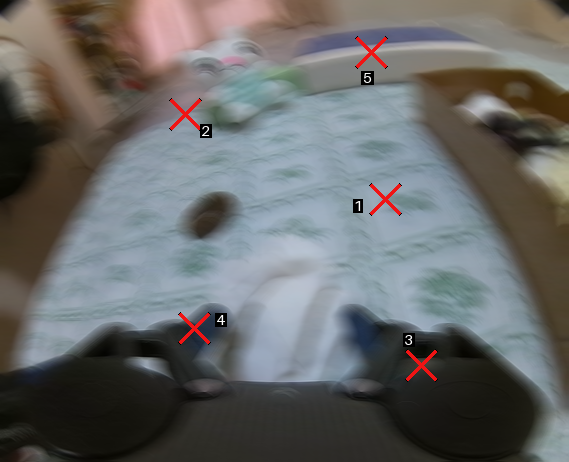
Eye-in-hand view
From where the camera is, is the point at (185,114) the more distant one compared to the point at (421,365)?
Yep
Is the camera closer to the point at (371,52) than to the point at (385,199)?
Nope
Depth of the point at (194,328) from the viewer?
~4.3 inches
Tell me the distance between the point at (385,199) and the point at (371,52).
~11.6 inches
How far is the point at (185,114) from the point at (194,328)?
~23.7 inches
